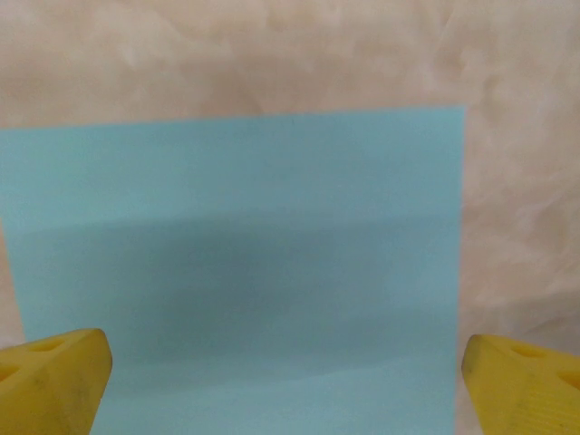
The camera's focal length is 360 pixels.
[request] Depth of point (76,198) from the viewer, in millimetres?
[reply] 141 mm.
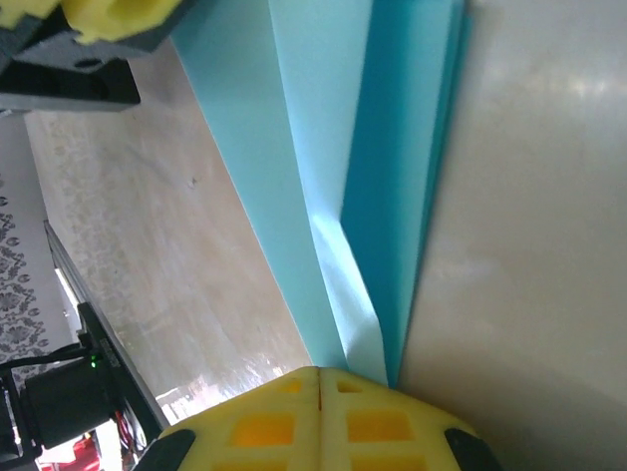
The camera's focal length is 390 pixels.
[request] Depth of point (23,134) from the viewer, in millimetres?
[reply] 492 mm.
